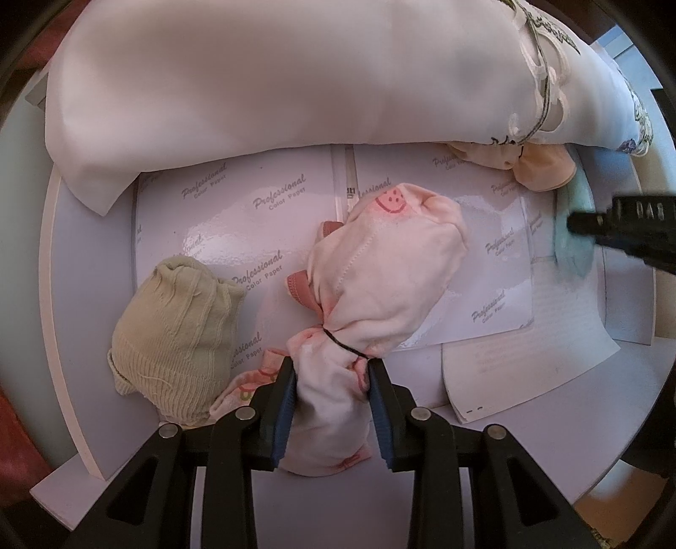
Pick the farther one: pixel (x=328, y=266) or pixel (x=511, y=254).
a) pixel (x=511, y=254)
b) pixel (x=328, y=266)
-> a
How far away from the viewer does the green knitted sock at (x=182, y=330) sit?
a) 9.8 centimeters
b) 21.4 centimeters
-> a
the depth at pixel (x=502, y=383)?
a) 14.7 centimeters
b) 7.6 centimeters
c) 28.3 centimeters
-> a
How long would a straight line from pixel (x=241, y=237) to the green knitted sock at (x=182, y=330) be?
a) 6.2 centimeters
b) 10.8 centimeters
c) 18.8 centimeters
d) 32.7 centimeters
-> a
